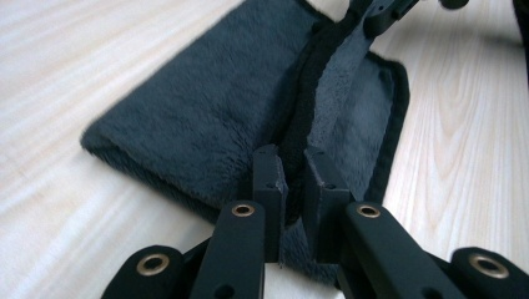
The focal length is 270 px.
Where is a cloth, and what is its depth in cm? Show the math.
Pixel: (278, 81)
Edge pixels: (181, 52), (390, 170)
Apparent size = sqrt((390 - 181)**2 + (170 - 52)**2) = 240 px
Actual size ~ 16.2 cm
Distance = focal length * actual size / apparent size = 270 * 16.2 / 240 = 18.2 cm
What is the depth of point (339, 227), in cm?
7.7
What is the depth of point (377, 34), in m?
0.186
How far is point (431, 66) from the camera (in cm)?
25.2
